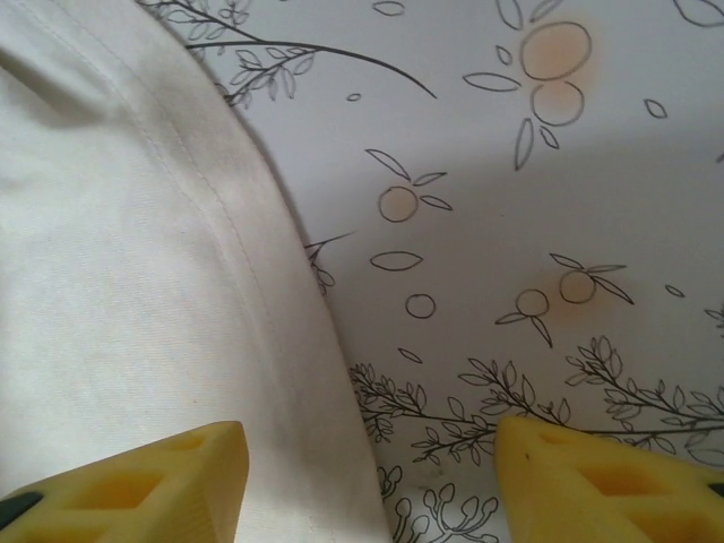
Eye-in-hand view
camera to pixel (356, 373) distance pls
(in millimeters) 101 mm
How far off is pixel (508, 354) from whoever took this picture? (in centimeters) 9.1 cm
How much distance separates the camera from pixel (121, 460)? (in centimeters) 7.2 cm
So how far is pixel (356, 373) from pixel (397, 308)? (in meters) 0.018 m
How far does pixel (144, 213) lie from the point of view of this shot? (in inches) 4.5 in
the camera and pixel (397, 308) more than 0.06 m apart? yes
